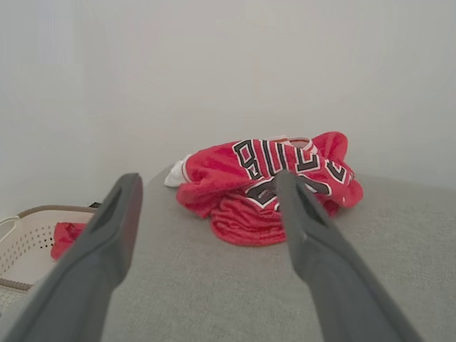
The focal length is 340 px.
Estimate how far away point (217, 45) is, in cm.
70.2
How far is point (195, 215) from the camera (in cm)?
41.5
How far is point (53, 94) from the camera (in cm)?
81.8
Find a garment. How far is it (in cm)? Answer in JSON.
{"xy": [226, 191], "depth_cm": 37.7}
